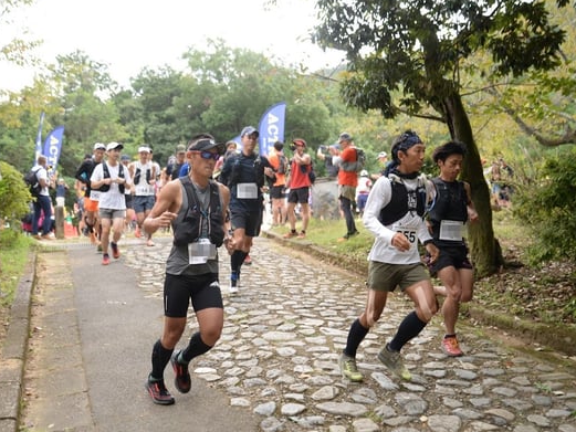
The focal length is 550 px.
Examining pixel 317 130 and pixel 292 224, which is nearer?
pixel 292 224

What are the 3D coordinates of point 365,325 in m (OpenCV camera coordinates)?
(0.63, 0.89, 4.48)

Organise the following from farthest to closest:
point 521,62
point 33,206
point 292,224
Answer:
1. point 33,206
2. point 292,224
3. point 521,62

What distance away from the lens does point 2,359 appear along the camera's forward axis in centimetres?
483

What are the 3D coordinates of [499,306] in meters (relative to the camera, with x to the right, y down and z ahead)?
(2.45, 1.05, 6.38)

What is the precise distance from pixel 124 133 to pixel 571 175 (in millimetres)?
38869

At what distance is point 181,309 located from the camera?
13.1ft

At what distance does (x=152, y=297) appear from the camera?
747 cm

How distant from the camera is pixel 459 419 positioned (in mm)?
3732

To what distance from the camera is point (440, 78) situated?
21.9 ft

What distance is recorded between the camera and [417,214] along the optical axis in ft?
14.6

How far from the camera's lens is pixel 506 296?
21.8ft

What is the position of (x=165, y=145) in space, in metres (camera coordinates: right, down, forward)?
(-9.90, -5.71, 44.45)

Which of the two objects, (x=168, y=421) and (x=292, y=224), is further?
(x=292, y=224)

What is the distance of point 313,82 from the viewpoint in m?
10.5

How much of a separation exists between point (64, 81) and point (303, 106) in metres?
28.2

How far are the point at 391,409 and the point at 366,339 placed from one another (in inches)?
66.3

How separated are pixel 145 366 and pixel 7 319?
84.6 inches

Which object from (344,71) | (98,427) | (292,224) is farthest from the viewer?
(292,224)

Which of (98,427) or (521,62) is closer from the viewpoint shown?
(98,427)

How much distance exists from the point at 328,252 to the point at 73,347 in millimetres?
5754

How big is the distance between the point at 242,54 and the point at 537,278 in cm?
4097

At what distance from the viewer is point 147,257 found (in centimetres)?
1076
